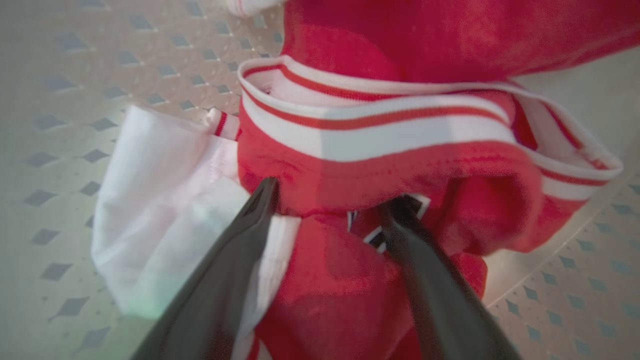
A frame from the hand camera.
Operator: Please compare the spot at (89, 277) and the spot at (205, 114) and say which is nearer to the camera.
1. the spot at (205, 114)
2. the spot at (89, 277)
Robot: 2.
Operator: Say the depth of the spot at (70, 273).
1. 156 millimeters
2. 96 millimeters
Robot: 2.
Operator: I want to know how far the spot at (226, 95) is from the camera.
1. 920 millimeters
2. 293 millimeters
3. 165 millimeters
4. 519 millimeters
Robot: 3.
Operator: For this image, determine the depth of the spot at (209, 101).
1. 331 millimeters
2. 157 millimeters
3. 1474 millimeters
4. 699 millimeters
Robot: 2.
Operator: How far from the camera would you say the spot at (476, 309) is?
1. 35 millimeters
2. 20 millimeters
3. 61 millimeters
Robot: 3.
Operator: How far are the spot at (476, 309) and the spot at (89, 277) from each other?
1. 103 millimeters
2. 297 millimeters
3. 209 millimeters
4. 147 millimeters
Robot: 4.
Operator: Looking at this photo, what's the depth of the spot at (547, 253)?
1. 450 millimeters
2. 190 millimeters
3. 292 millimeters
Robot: 2.
